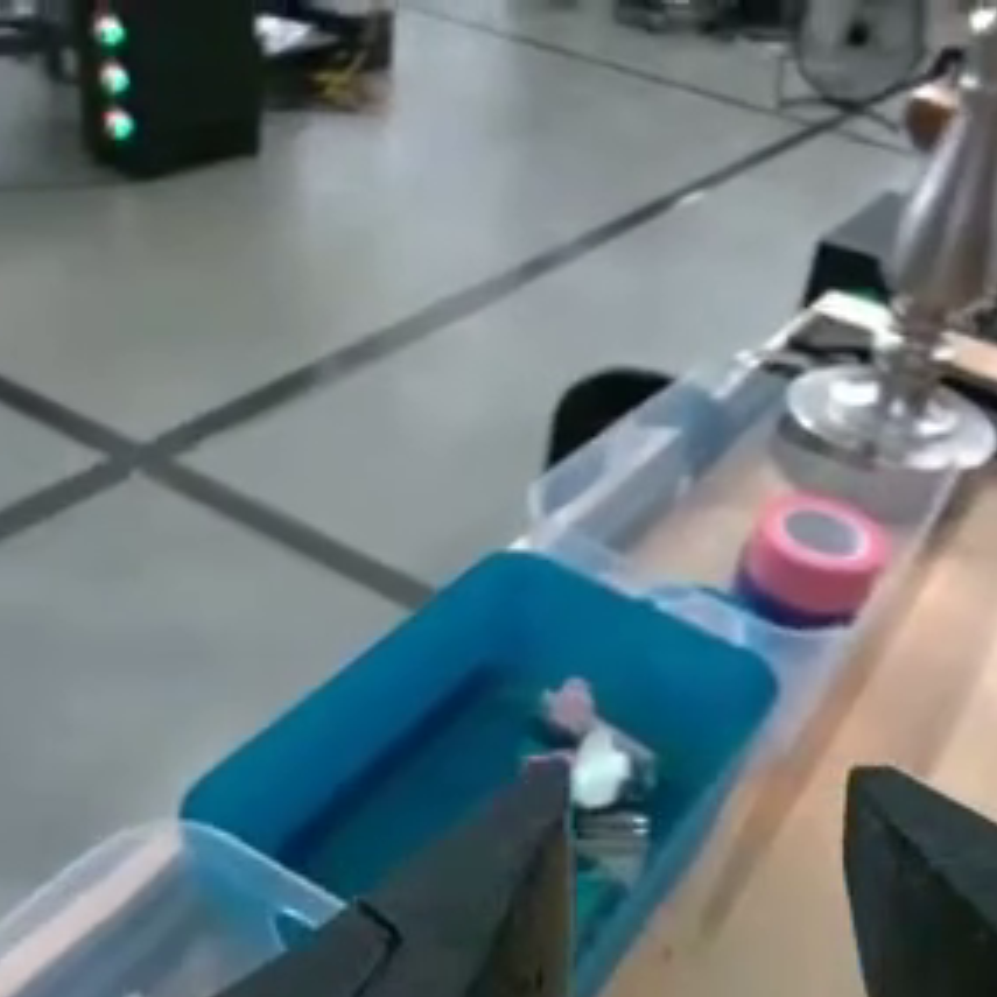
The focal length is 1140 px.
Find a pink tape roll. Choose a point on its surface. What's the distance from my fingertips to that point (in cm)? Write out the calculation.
Where the fingertips would meet: at (719, 839), depth ~ 11.0 cm
Pink tape roll: at (820, 547), depth ~ 52.6 cm
Forward = object depth - fingertip depth = 52.6 - 11.0 = 41.6 cm
Right of the fingertips ~ 8.6 cm
Down from the fingertips ~ -6.3 cm
Total distance = sqrt(forward**2 + right**2 + down**2) = sqrt(41.6**2 + 8.6**2 + (-6.3)**2) = 42.9 cm
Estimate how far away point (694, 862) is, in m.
0.43
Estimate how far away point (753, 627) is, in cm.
44.3
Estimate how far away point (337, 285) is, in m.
2.94
